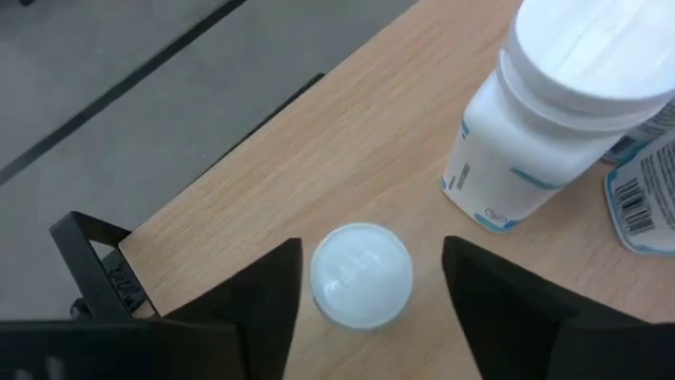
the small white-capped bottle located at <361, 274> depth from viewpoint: 8 centimeters
